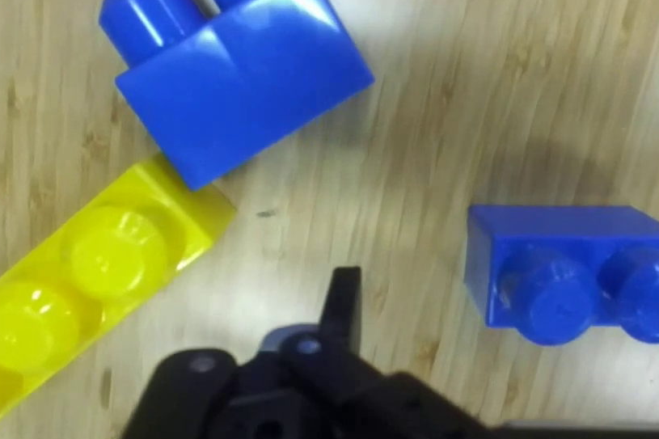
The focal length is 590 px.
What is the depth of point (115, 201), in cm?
16.0
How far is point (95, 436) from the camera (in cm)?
22.6
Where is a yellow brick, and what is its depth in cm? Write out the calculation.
Pixel: (57, 308)
Edges: (19, 261), (90, 345)
Size in pixels = sqrt((90 - 19)^2 + (345 - 261)^2) = 110 px
Actual size ≈ 3.0 cm
Distance = focal length * actual size / size in pixels = 590 * 3.0 / 110 = 16.1 cm
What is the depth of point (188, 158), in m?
0.169
